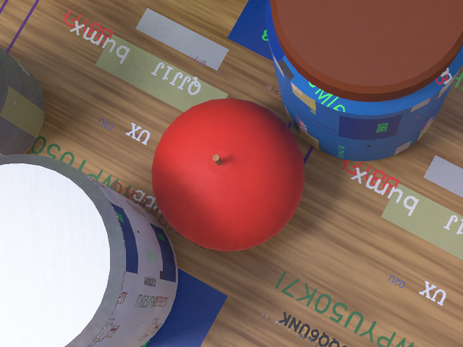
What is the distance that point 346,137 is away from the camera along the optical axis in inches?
13.42

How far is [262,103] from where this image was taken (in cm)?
40.2

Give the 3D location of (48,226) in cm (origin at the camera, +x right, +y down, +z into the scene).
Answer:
(-6.0, 1.8, 29.1)

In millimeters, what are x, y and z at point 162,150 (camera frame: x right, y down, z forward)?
(-28, -9, 354)

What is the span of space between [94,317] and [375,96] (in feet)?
0.38

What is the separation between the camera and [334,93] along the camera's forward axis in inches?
11.49

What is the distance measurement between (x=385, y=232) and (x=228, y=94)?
0.311 ft

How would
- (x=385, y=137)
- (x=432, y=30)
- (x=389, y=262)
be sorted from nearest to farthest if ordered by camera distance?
(x=432, y=30) < (x=385, y=137) < (x=389, y=262)

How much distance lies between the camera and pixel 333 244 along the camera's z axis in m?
0.39

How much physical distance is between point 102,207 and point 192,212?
0.06 m

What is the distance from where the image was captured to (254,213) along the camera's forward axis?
0.34m

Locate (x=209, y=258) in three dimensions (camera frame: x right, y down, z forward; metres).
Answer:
(-0.010, 0.038, 0.394)

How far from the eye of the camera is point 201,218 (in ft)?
1.13

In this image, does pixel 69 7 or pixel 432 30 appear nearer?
pixel 432 30

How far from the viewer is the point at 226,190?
339mm

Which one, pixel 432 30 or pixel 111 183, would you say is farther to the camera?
pixel 111 183

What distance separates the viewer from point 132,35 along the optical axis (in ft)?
1.36

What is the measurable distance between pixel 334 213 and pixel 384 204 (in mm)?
22

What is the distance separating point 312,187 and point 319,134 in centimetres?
4.3

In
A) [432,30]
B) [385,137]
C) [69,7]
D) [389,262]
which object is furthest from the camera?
[69,7]

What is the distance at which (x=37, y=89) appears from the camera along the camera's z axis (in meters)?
0.40
